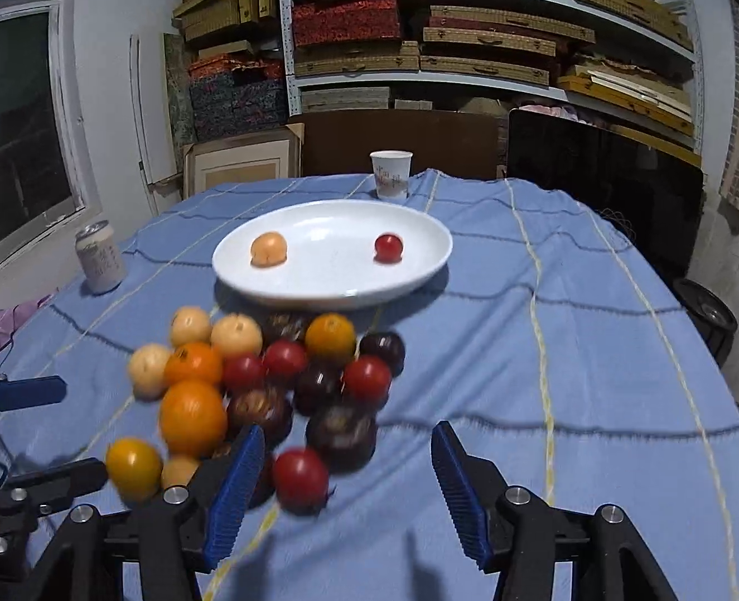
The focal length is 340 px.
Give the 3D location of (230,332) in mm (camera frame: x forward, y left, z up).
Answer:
(237, 102, -22)

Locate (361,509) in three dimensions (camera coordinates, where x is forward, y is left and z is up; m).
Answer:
(0.150, 0.003, -0.105)

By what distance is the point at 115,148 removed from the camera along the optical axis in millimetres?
1106

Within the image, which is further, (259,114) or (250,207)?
(259,114)

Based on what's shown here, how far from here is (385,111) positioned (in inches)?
50.62

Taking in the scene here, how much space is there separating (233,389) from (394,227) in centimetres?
29.1

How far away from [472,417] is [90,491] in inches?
8.53

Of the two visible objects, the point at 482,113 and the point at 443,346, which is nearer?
the point at 443,346

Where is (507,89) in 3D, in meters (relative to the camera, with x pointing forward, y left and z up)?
(1.134, -0.568, 0.880)

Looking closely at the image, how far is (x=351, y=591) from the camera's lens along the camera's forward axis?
0.114 meters

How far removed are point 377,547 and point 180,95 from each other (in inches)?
77.95

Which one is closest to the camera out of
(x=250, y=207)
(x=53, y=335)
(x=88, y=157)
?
(x=53, y=335)

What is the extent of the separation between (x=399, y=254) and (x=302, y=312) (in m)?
0.137

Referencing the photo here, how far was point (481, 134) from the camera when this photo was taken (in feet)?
4.054

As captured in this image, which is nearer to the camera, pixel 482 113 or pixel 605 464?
pixel 605 464

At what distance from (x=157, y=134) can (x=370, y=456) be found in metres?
1.786

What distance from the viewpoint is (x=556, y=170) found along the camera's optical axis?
114.1cm

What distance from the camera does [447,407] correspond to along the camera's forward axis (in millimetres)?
210

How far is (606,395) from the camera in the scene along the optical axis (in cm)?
20.9

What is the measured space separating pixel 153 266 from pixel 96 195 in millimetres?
1161

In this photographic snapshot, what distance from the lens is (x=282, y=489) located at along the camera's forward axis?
0.149 metres

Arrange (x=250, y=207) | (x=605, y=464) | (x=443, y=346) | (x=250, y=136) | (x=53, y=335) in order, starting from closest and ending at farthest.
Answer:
(x=605, y=464) → (x=443, y=346) → (x=53, y=335) → (x=250, y=207) → (x=250, y=136)

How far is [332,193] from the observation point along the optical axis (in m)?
0.646
